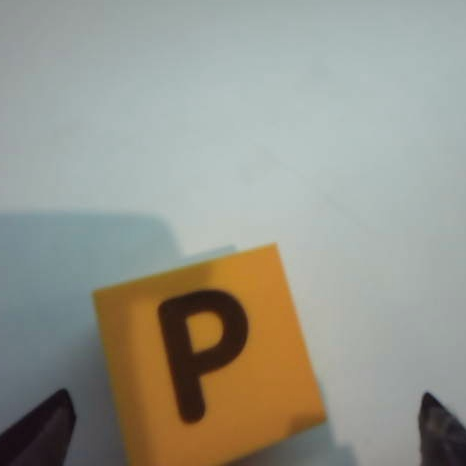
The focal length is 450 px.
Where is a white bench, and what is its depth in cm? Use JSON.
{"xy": [410, 136], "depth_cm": 20.5}
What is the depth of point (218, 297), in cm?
12.0
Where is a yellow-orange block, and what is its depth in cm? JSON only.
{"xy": [211, 357], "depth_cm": 11.6}
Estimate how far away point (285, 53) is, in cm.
20.0
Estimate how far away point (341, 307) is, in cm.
17.9
